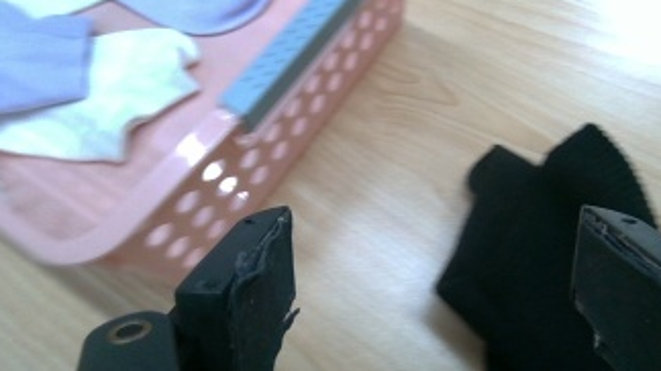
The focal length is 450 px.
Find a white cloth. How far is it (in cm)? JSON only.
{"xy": [76, 131], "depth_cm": 23.1}
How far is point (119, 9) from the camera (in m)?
0.267
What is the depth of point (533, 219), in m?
0.195
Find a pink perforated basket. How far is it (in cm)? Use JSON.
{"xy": [139, 215], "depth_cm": 12.8}
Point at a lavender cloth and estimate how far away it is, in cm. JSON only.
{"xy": [25, 51], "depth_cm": 24.2}
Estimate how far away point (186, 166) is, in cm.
13.4
